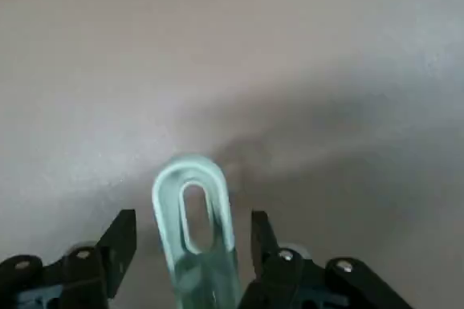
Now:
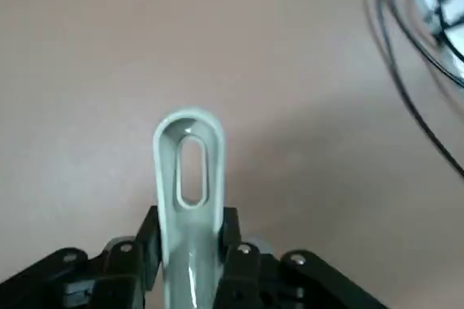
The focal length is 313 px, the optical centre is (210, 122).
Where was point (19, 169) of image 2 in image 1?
hidden
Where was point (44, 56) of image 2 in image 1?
[49, 89]
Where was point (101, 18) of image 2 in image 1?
[147, 28]
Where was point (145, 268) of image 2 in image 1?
on the gripper
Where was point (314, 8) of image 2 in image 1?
out of view
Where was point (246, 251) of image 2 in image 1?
on the gripper
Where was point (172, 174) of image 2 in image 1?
moved
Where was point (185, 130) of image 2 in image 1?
moved
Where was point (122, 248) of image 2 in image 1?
on the gripper
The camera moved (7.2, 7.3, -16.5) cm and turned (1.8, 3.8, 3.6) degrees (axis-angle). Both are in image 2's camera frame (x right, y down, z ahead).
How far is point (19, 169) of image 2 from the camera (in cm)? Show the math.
In image 1: hidden, so can't triangulate
Depth: about 37.3 cm
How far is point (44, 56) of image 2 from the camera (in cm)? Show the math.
In image 1: (49, 89)
Lens distortion: small
Without the rotation = (49, 89) rotated by (-1.8, -3.8, -3.6) degrees = (21, 109)
Disparity in y = 109 - 56 = 53 px
Pixels from centre = 109 - 122 = -13 px
Depth = (focal length * move down - pixels from centre * move ahead) / disparity = (313 * 7.3 - (-13) * (-16.5)) / 53 = (2284.9 - 214.5) / 53 = 2070.4 / 53 = 39.1 cm
